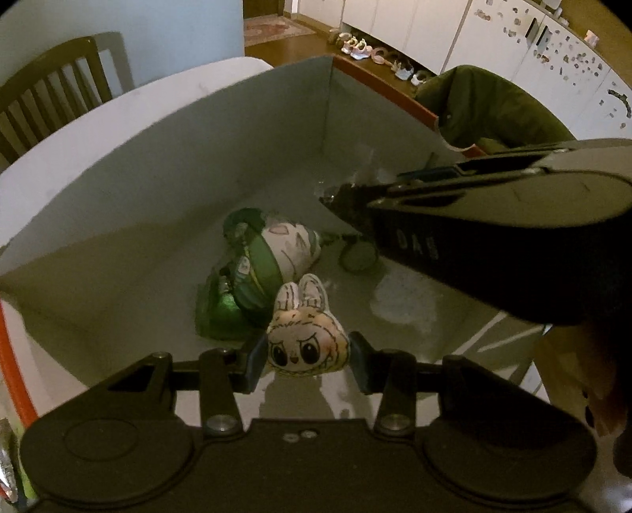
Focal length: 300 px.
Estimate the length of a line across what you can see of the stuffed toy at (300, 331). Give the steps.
Real size ≈ 3.4 cm
Edges: (268, 347), (333, 316)
Apparent size = √((333 − 268)² + (347 − 316)²) = 72 px
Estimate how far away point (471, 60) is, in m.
1.169
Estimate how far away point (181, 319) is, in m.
0.197
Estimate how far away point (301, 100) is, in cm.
19.6
